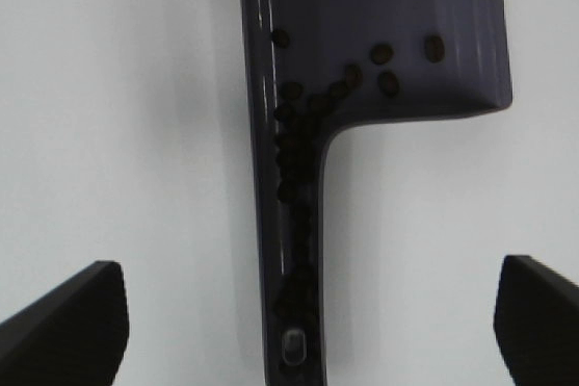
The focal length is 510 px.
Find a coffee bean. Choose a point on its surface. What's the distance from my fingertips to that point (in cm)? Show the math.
Where the fingertips would meet: at (310, 294), depth ≈ 12.1 cm
Coffee bean: at (387, 81), depth ≈ 22.3 cm
Ahead = object depth − fingertip depth = 22.3 − 12.1 = 10.2 cm
Right of the fingertips ≈ 3.3 cm
Down from the fingertips ≈ -6.5 cm
Total distance = √(ahead² + right² + down²) = √(10.2² + 3.3² + (-6.5)²) = 12.5 cm
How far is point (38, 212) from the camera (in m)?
0.230
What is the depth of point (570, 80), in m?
0.237
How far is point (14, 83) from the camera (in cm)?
21.2
